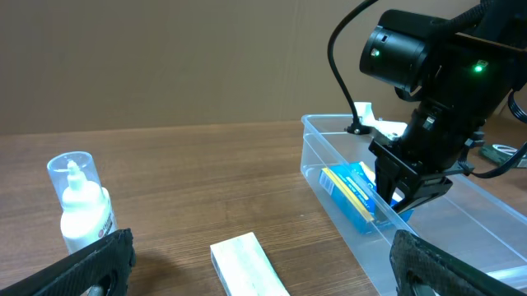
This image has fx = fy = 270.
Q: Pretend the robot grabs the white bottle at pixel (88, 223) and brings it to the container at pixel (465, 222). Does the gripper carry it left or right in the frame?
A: right
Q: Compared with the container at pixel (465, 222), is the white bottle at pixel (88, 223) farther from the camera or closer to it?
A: closer
